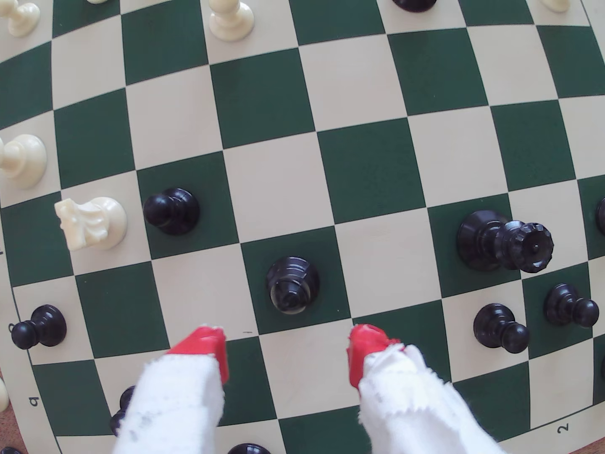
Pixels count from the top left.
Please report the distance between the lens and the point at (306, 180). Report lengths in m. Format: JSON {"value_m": 0.201}
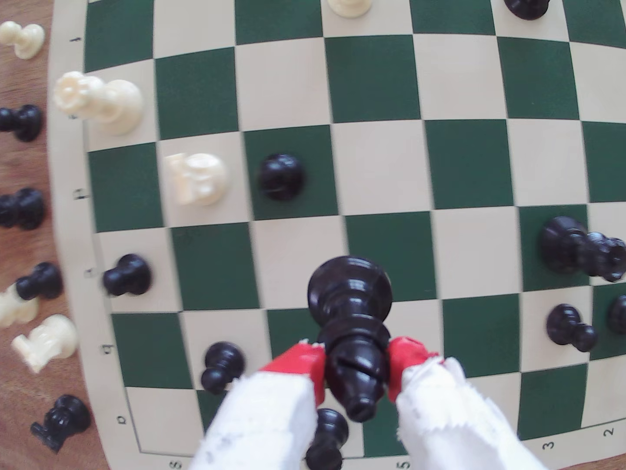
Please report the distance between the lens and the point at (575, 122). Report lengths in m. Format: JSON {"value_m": 0.207}
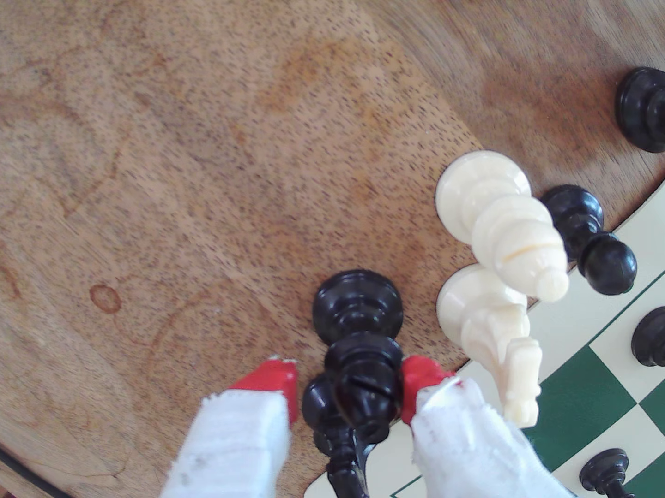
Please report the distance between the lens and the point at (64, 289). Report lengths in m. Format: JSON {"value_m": 0.128}
